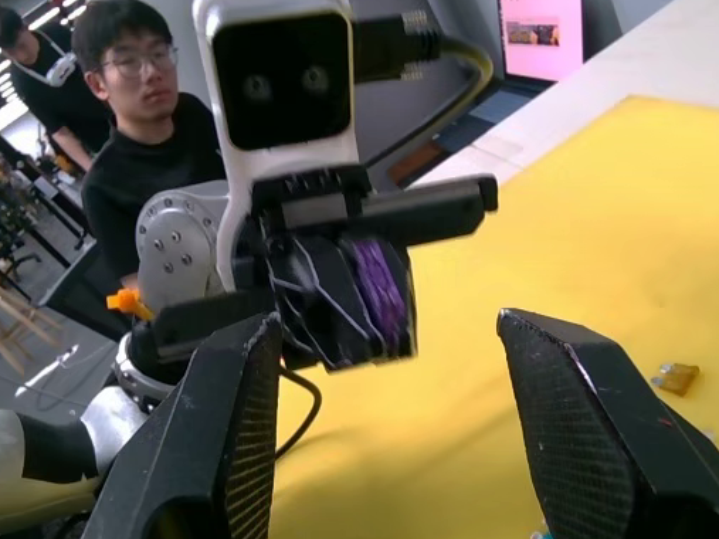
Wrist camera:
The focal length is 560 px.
What's the camera depth reading for the point at (600, 464)?
=> around 6.6 cm
Depth of the point at (257, 217) from the viewer?
=> around 17.3 cm
How far back from the lens is the point at (68, 498)?
=> around 32.9 cm
Camera-wise, the point at (321, 395) or the point at (238, 139), which is closer?
=> the point at (238, 139)
distance camera the point at (169, 325)
=> around 16.5 cm
dist the point at (238, 139) to the point at (169, 325)?
=> around 6.3 cm
